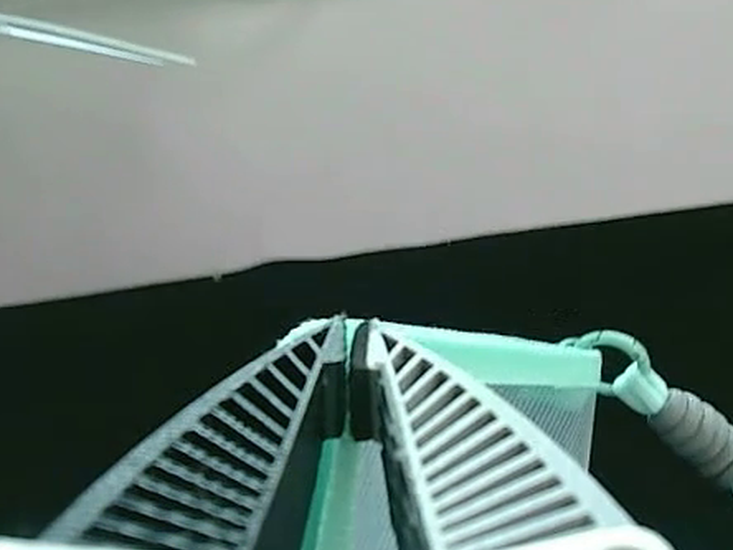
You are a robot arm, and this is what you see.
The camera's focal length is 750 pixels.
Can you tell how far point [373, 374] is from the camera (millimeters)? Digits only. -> 123
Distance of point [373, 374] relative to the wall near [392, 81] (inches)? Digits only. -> 17.0
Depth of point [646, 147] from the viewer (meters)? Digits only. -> 0.583
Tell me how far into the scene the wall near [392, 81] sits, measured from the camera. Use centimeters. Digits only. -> 52.7
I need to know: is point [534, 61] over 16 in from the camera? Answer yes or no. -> Yes
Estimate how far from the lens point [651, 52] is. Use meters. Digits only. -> 0.536
